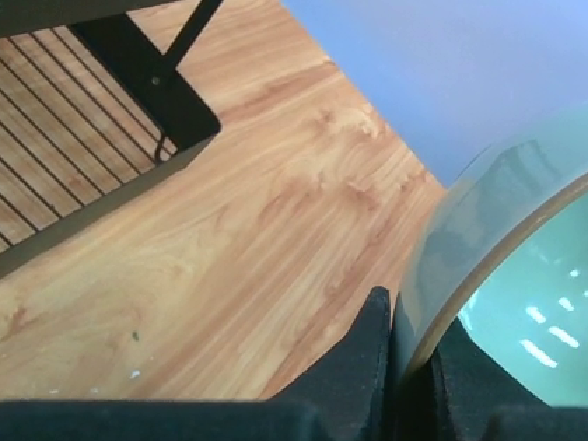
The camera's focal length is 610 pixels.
In the comparison between the point at 545,282 and the point at 325,219, the closer to the camera is the point at 545,282.
For the point at 254,287 versus the point at 482,387, closer to the camera is the point at 482,387.
Of the point at 143,300 and the point at 567,301, the one with the larger depth is the point at 143,300.
The point at 122,137 appears at a camera distance of 0.491 m.
